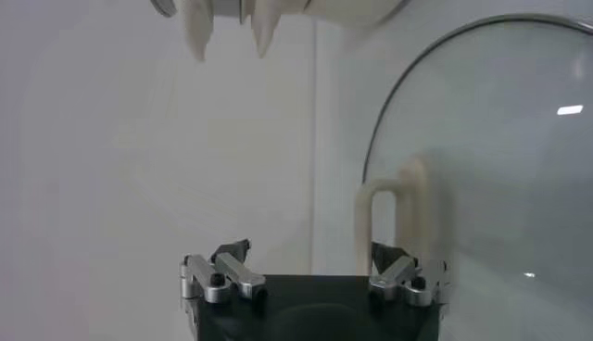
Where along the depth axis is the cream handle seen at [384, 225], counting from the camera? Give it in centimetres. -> 31.0 cm
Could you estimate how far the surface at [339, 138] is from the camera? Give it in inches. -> 17.4 in
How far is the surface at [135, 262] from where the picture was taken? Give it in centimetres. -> 54.7 cm
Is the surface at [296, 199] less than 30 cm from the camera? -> no
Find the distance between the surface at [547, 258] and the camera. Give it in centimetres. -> 15.2 cm
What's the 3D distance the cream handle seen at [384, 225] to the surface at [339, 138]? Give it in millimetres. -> 169 mm
